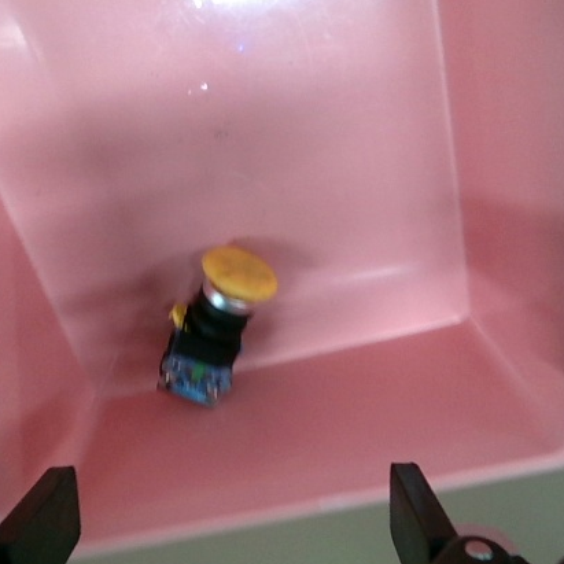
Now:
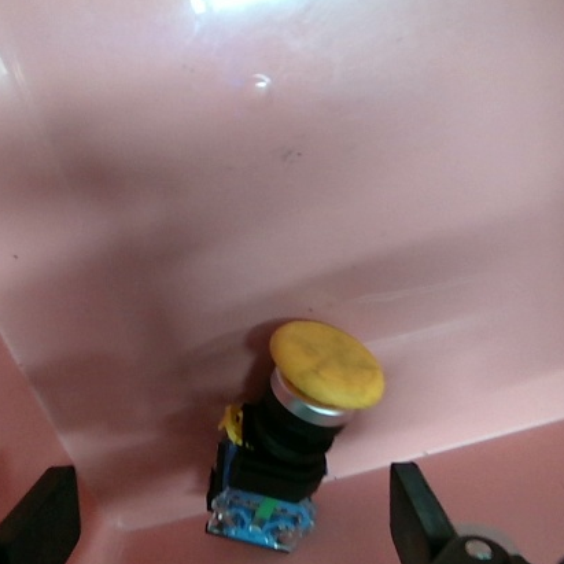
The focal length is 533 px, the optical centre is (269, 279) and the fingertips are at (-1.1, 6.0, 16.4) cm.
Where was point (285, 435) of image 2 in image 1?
[211, 322]
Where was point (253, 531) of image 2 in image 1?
[189, 390]
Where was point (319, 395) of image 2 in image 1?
[230, 291]
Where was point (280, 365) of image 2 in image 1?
[207, 273]
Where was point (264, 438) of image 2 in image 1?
[197, 324]
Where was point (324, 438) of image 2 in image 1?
[238, 324]
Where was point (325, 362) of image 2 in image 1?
[235, 270]
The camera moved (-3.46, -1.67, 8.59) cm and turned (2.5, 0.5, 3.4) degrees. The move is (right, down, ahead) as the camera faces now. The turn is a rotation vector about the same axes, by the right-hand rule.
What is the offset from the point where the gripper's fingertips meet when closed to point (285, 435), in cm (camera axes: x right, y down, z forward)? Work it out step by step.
Match in image 1: (211, 322)
Lens distortion: small
Corrected for the turn = (211, 322) rotated by (-2.5, -0.5, -3.4) degrees = (209, 349)
Disparity in y = 349 - 435 = -86 px
Pixels from centre = 349 - 279 = 70 px
Depth = (focal length * move down - pixels from centre * move ahead) / disparity = (533 * (-1.67) - 70 * 8.59) / (-86) = (-890.11 - 601.3) / (-86) = -1491.41 / (-86) = 17.3 cm
Right of the camera = (x - centre x) * depth / focal length = (285 - 269) * 17.3 / 533 = 0.5 cm
Down from the camera = (y - centre y) * depth / focal length = (435 - 279) * 17.3 / 533 = 5.1 cm
Offset = (right, down, depth) - fingertips = (0.5, 5.1, 17.3) - (-1.1, 6.0, 16.4) = (1.6, -0.9, 0.9) cm
Is that point where the fingertips would close? maybe
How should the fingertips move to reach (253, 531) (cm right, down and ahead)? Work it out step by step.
Match in image 1: (189, 390)
Lens distortion: small
Corrected for the turn = (189, 390) rotated by (-2.5, -0.5, -3.4) degrees = (191, 419)
Disparity in y = 419 - 531 = -112 px
Pixels from centre = 419 - 279 = 140 px
Depth = (focal length * move down - pixels from centre * move ahead) / disparity = (533 * (-1.67) - 140 * 8.59) / (-112) = (-890.11 - 1202.6) / (-112) = -2092.71 / (-112) = 18.7 cm
Right of the camera = (x - centre x) * depth / focal length = (253 - 269) * 18.7 / 533 = -0.6 cm
Down from the camera = (y - centre y) * depth / focal length = (531 - 279) * 18.7 / 533 = 8.8 cm
Offset = (right, down, depth) - fingertips = (-0.6, 8.8, 18.7) - (-1.1, 6.0, 16.4) = (0.5, 2.8, 2.3) cm
Is that point where the fingertips would close? no
